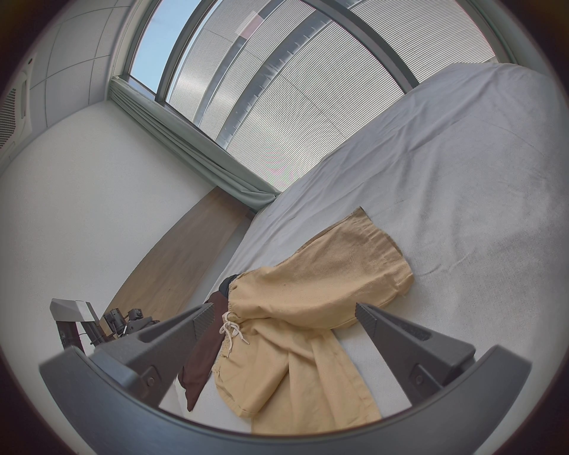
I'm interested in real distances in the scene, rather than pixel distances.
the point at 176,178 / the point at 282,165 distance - 37.8 inches
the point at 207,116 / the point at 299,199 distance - 45.2 inches
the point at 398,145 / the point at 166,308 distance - 51.2 inches
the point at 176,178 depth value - 46.1 inches
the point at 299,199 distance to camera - 29.4 inches
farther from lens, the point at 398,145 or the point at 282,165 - the point at 282,165
